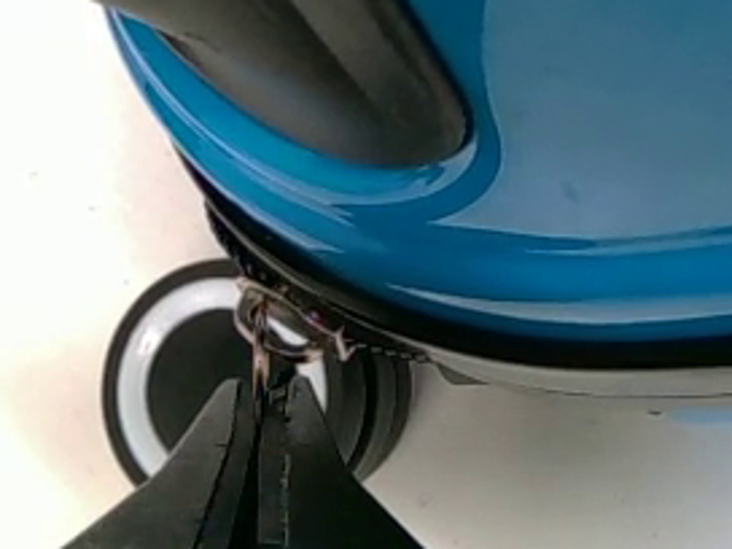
Input: Say the depth of the spot at column 130, row 184. Report lengths in cm. Round it. Digits only.
Output: 29
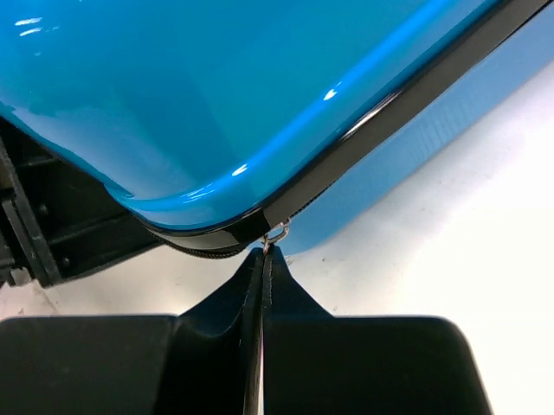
Input: Say the depth of the spot at column 366, row 315. Report lengths in cm. Round it. Digits only.
Output: 22
